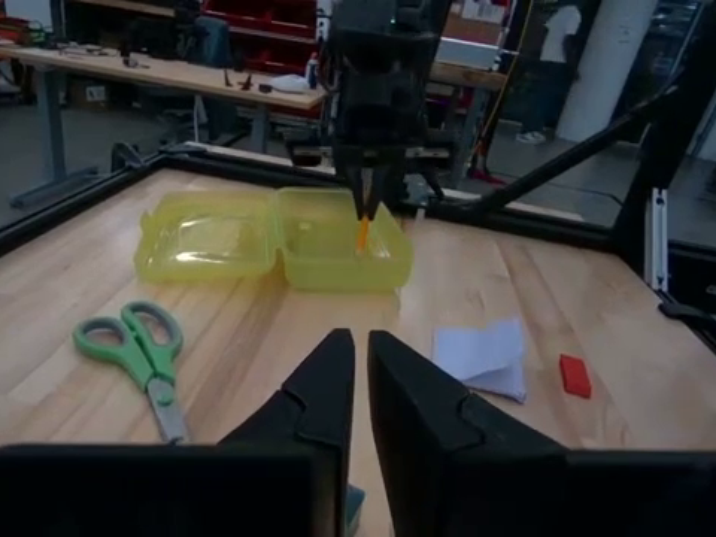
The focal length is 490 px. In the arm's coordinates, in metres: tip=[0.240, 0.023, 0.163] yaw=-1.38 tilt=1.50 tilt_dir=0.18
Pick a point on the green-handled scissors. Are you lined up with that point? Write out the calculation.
Green-handled scissors: at (145, 357)
Going straight down, the gripper lands: below the image
Error right in the image ≈ -0.124 m
Error up in the image ≈ 0.219 m
Image right, in the arm's axes = (cos(yaw), sin(yaw)) = (cos(-1.38), sin(-1.38)) = (0.190, -0.982)
Image up, in the arm's axes = (-sin(yaw), cos(yaw)) = (0.982, 0.190)
Move = error right × image right + error up × image up = -0.124 × (0.190, -0.982) + 0.219 × (0.982, 0.190) = (0.191, 0.163) m
Goal = tip + move = (0.240, 0.023) + (0.191, 0.163) = (0.431, 0.186) m
Distance to move = √(0.191² + 0.163²) = 0.251 m
Lined up (within 0.02 m)? 0.251 ≥ 0.02, so no
